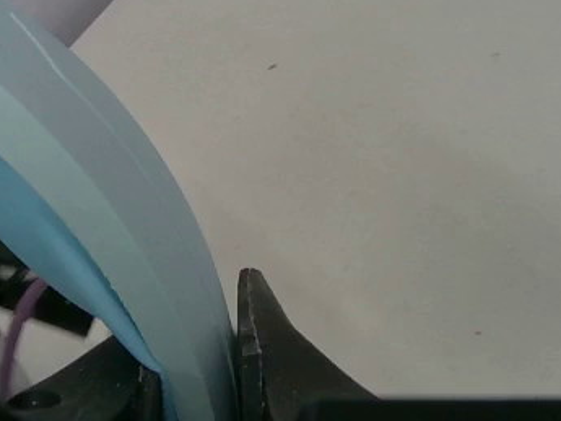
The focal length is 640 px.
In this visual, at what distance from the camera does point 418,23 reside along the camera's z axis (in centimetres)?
63.7

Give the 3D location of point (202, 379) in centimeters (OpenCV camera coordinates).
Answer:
(-1.2, 2.5, 9.3)

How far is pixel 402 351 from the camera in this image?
50.5 cm

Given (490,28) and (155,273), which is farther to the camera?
(490,28)

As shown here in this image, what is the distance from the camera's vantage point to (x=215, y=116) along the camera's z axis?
0.696 m

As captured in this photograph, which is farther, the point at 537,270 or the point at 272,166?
the point at 272,166

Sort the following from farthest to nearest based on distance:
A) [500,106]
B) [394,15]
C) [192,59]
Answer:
[192,59] → [394,15] → [500,106]

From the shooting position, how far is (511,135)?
1.794ft

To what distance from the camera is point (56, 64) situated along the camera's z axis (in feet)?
0.291

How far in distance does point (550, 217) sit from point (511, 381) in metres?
0.132

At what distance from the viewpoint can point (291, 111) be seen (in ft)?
2.149

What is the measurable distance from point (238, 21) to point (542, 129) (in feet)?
1.219

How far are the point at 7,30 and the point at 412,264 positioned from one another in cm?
47.6

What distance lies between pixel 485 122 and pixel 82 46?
555mm

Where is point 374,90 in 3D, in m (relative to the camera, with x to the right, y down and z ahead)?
(0.091, -0.117, 0.624)

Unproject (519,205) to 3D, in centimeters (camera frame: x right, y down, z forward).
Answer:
(19.1, -0.4, 51.8)

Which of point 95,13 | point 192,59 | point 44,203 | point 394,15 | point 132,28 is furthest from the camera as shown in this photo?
point 95,13

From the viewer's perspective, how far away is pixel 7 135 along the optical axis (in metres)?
0.076

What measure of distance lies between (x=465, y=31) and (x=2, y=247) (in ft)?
1.504

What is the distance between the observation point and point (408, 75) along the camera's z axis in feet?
2.020

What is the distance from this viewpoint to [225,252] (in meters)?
0.612

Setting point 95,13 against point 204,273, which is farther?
point 95,13

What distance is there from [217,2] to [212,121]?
0.178 m
